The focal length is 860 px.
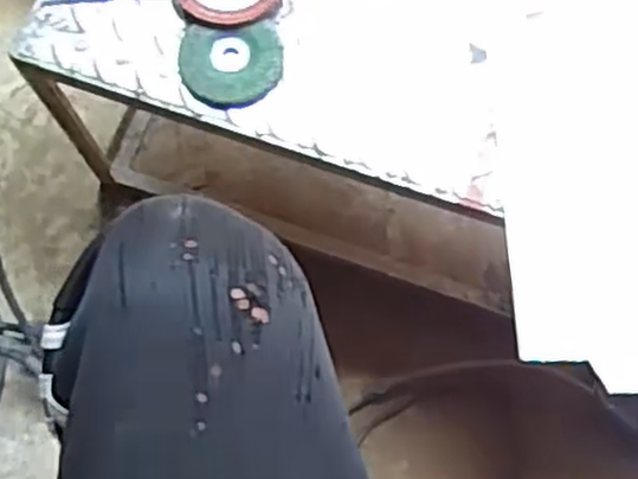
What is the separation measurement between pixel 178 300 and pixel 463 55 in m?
0.434

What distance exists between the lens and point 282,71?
69.6 cm

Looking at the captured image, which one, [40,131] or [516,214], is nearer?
[516,214]

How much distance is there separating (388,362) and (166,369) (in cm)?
65.3

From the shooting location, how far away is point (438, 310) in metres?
0.966

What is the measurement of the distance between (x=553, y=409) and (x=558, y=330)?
392 millimetres

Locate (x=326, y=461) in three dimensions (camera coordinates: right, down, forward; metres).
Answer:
(0.003, 0.092, 0.361)

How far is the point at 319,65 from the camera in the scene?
702 mm

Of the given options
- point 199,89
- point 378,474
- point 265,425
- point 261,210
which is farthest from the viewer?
point 261,210

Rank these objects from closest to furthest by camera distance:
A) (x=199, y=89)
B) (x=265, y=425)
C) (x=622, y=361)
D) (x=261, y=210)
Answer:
(x=265, y=425), (x=622, y=361), (x=199, y=89), (x=261, y=210)

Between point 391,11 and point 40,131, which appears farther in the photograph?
point 40,131

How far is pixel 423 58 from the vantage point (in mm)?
705

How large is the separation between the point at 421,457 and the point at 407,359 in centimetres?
13.6

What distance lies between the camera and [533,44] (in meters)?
0.723

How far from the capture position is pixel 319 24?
0.712 metres

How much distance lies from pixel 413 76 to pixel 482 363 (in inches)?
14.81

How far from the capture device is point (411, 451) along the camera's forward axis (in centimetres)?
86.5

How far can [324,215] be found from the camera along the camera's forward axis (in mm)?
1005

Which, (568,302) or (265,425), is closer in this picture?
(265,425)

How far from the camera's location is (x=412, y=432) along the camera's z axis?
0.887m

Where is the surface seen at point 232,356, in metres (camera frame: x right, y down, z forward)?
(-0.034, 0.046, 0.344)

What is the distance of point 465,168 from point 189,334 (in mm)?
379

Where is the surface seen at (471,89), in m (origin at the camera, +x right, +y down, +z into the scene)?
(0.124, -0.121, 0.695)
